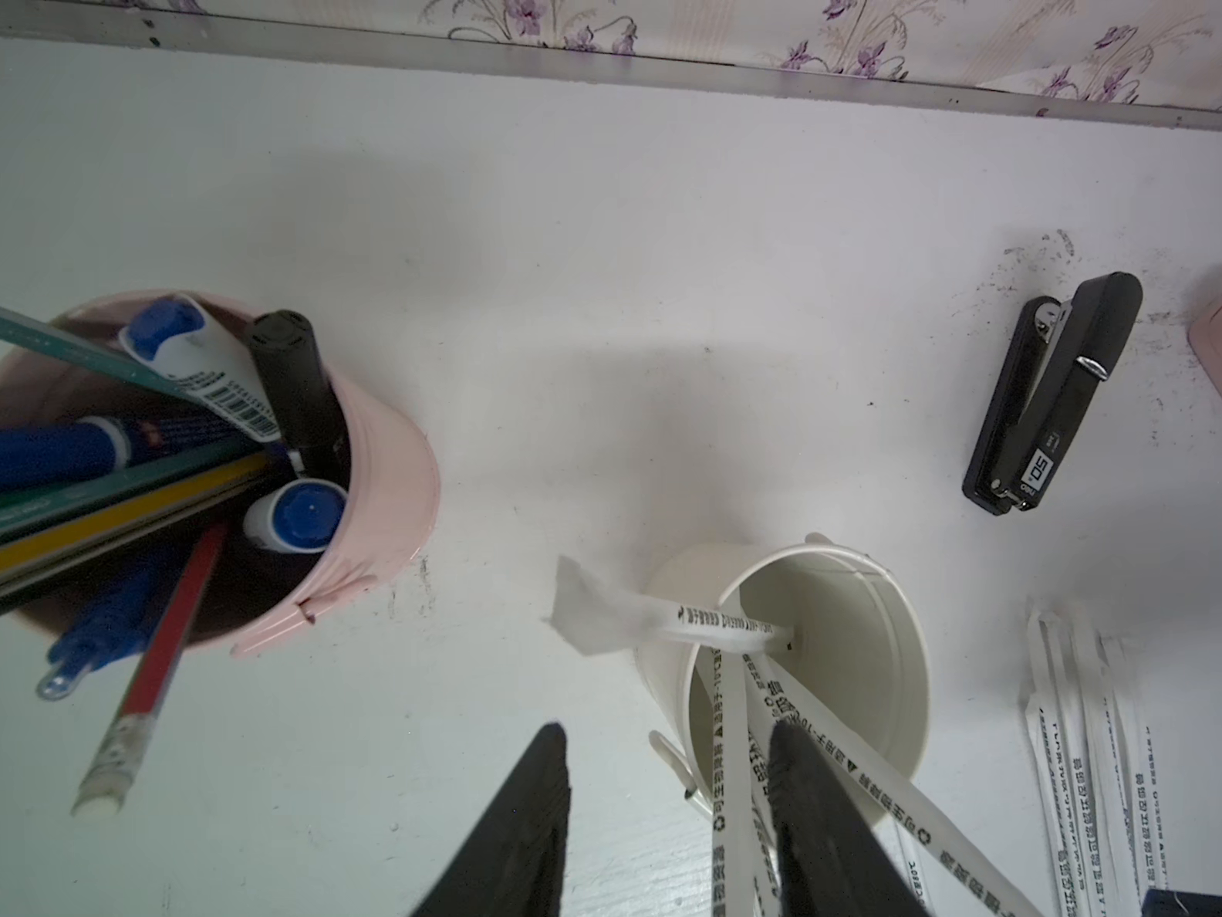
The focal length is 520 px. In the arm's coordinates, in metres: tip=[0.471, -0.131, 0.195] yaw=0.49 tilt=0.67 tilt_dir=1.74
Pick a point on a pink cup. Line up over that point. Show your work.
Pink cup: at (385, 480)
Going straight down, the gripper lands at: (597, 618)
Error right in the image ≈ -0.081 m
Error up in the image ≈ 0.057 m
Image right, in the arm's axes = (cos(yaw), sin(yaw)) = (cos(0.49), sin(0.49)) = (0.882, 0.471)
Image up, in the arm's axes = (-sin(yaw), cos(yaw)) = (-0.471, 0.882)
Move = error right * image right + error up * image up = -0.081 * (0.882, 0.471) + 0.057 * (-0.471, 0.882) = (-0.098, 0.012) m
Target = tip + move = (0.471, -0.131) + (-0.098, 0.012) = (0.373, -0.119) m
Distance to move = sqrt((-0.098)^2 + 0.012^2) = 0.099 m
Lined up to begin with (within 0.02 m)? 0.099 >= 0.02, so no
